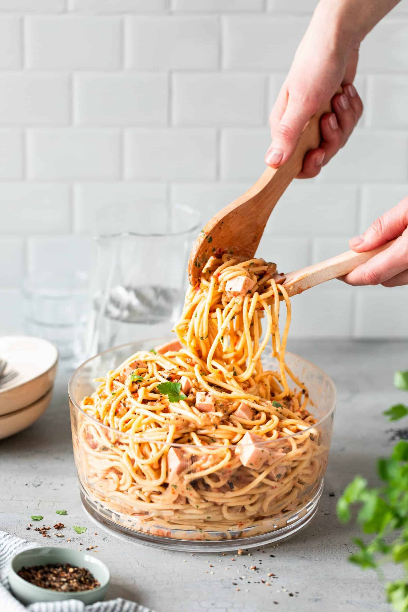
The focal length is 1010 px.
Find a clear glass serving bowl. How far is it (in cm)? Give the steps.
Position in the image: (193, 475)
Edge pixels: (77, 466), (321, 479)
Size in the image = sqrt((321 - 77)^2 + (479 - 466)^2) = 244 px
True size: about 19.7 cm
Depth = focal length * true size / size in the image = 1010 * 19.7 / 244 = 81.5 cm
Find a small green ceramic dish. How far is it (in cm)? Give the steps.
Position in the image: (56, 556)
Edge pixels: (8, 573), (110, 576)
Size in the image = sqrt((110 - 8)^2 + (576 - 573)^2) = 102 px
True size: about 7.6 cm
Depth = focal length * true size / size in the image = 1010 * 7.6 / 102 = 75.3 cm
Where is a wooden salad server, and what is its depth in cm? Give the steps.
Position in the image: (251, 207)
Edge pixels: (188, 279), (331, 110)
Size in the image = sqrt((331 - 188)^2 + (279 - 110)^2) = 221 px
True size: about 20.1 cm
Depth = focal length * true size / size in the image = 1010 * 20.1 / 221 = 91.9 cm
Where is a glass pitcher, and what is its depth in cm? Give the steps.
Position in the image: (139, 271)
Edge pixels: (91, 355), (164, 205)
Size in the image = sqrt((164 - 91)^2 + (355 - 205)^2) = 167 px
True size: about 19.1 cm
Depth = focal length * true size / size in the image = 1010 * 19.1 / 167 = 115.5 cm
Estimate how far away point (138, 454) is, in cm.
80.4
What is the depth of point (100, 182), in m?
1.286
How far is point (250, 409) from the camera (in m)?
0.867
